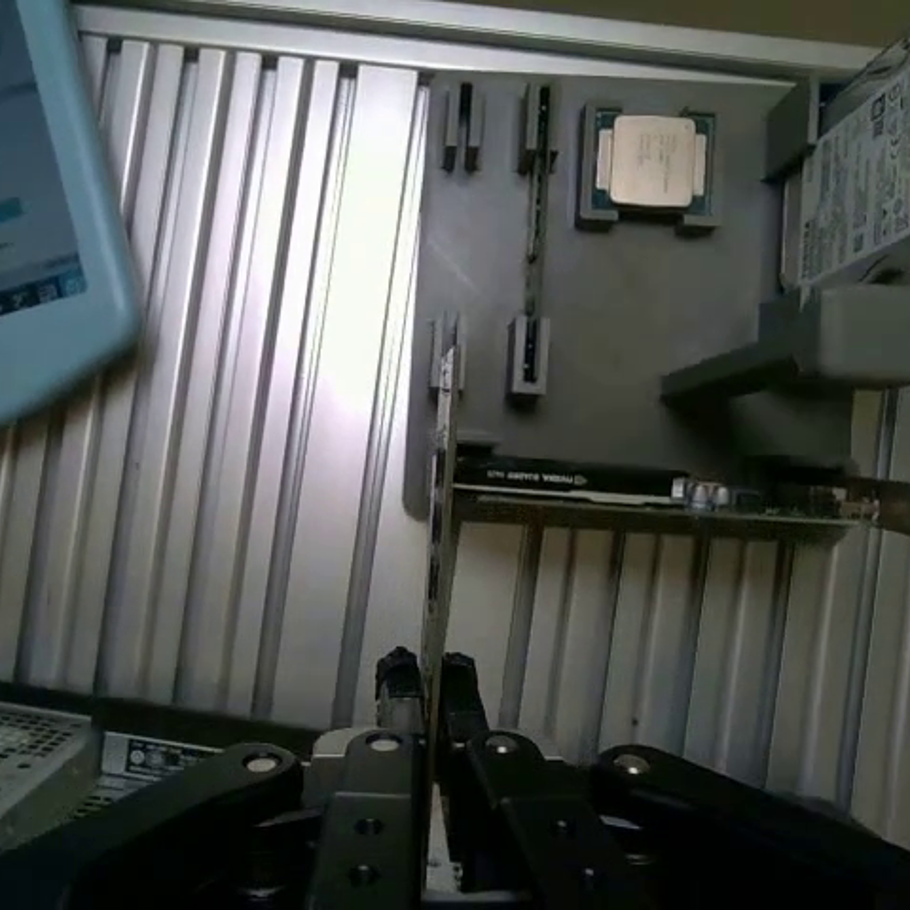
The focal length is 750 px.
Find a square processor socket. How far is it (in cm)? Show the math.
Position in the image: (651, 156)
Edge pixels: (598, 160), (706, 164)
Size in the image = √((706 - 598)² + (164 - 160)²) = 108 px
Real size ≈ 4.9 cm
Depth = focal length × real size / size in the image = 750 × 4.9 / 108 = 34.0 cm
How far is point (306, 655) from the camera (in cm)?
35.8
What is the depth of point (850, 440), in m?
0.34
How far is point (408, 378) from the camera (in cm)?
35.4
